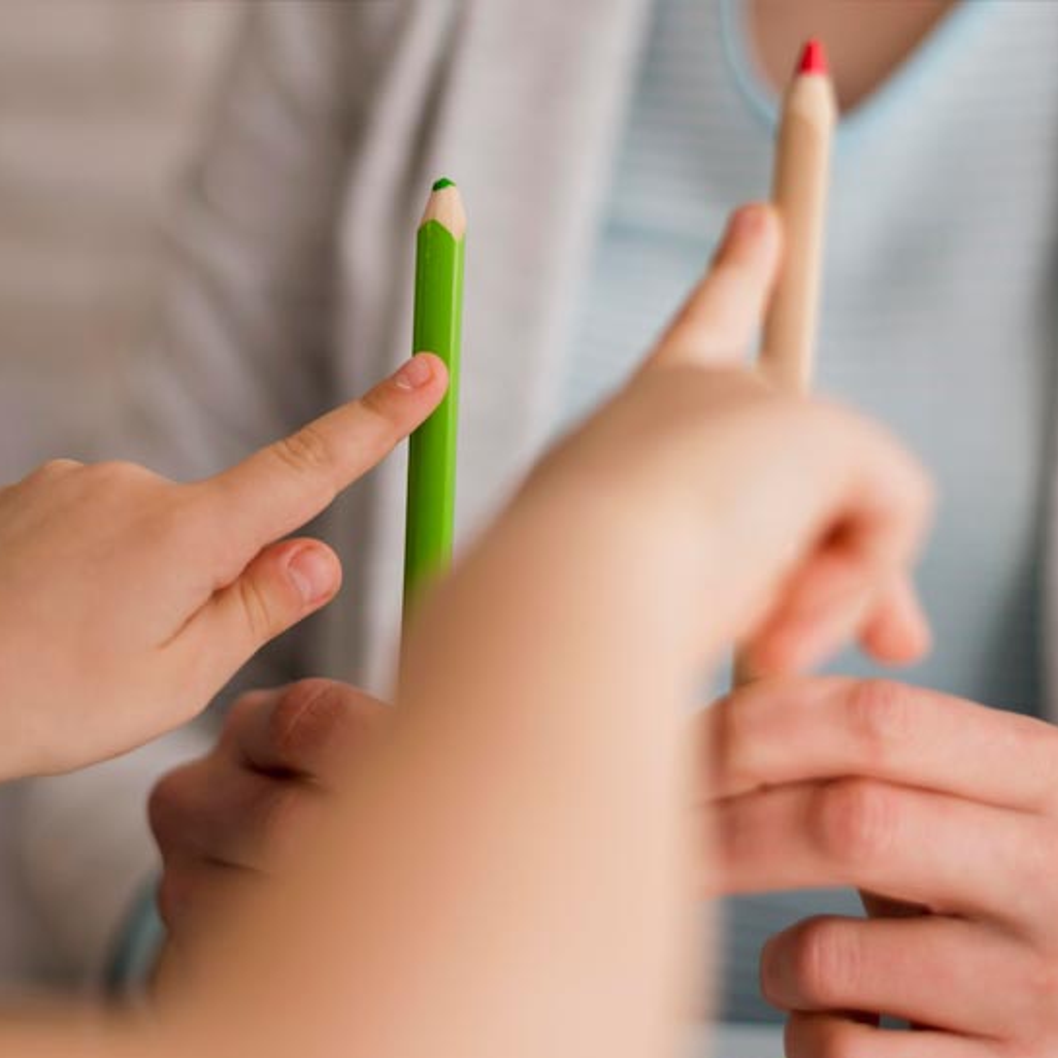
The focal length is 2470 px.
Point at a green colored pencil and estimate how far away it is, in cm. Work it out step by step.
Location: (443, 420)
Endpoints: (408, 614), (443, 179)
Size in pixels = sqrt((443 - 408)**2 + (614 - 179)**2) = 436 px
True size ~ 9.0 cm
Depth = focal length * true size / size in pixels = 2470 * 9.0 / 436 = 51.0 cm
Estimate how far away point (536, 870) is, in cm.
39.6
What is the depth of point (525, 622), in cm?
40.9
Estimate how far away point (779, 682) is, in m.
0.513
